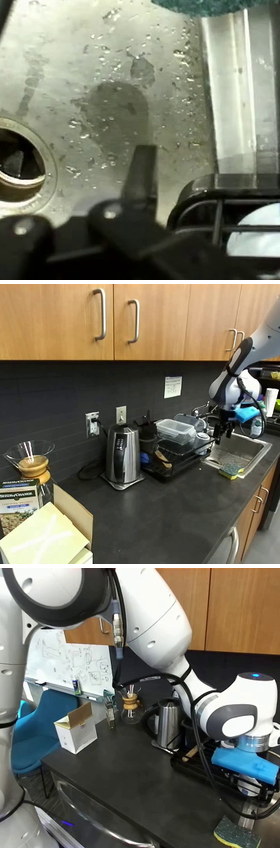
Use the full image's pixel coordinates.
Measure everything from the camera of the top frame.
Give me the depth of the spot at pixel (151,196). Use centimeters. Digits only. 13.1
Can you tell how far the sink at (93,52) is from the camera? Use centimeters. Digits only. 45.8
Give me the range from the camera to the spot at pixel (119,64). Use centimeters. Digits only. 45.7
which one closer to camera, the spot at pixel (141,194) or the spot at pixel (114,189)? spot at pixel (141,194)
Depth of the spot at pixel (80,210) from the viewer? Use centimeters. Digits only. 54.0
